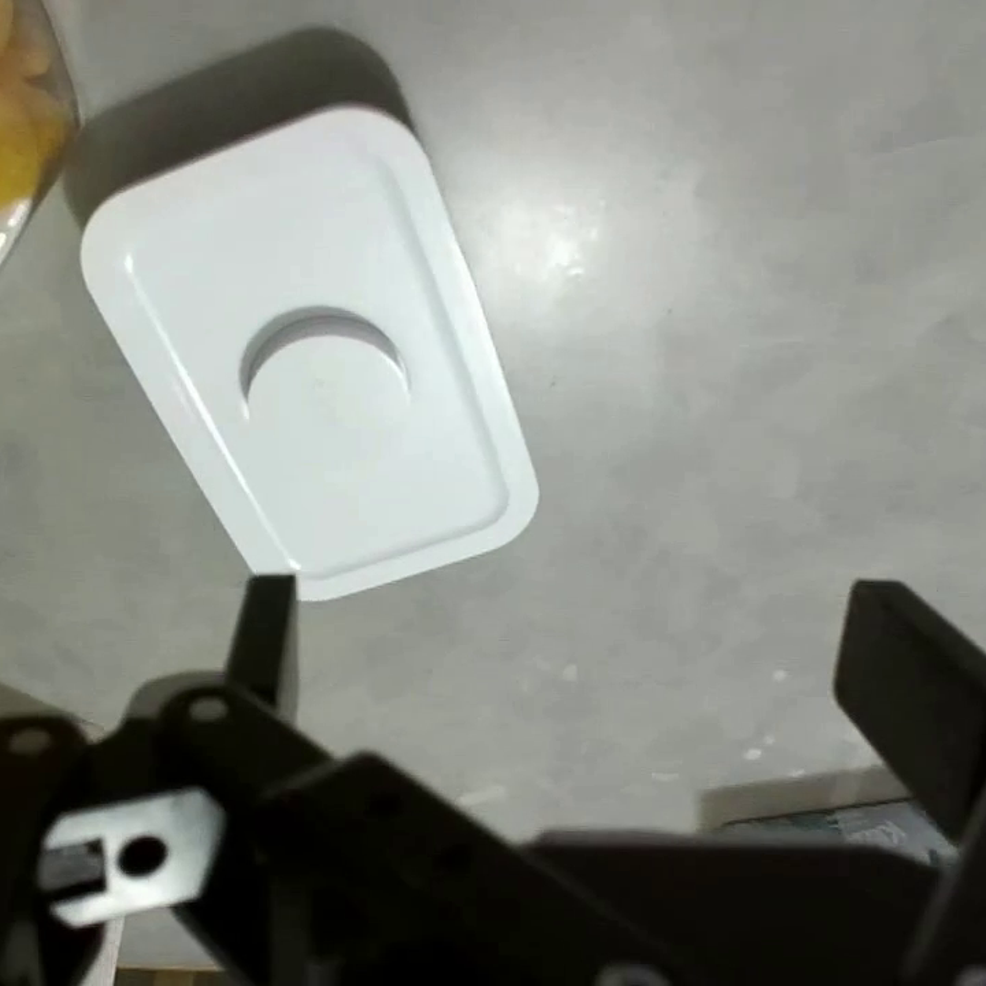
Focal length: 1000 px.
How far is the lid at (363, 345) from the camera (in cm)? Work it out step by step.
Real size ≈ 10.5 cm
Edges: (165, 421), (479, 302)
Size in pixels = √((479 − 165)² + (421 − 302)²) = 336 px
Depth = focal length × real size / size in pixels = 1000 × 10.5 / 336 = 31.2 cm
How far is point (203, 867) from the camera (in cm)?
11.7
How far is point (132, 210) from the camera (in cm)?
28.1
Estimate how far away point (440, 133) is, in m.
0.304
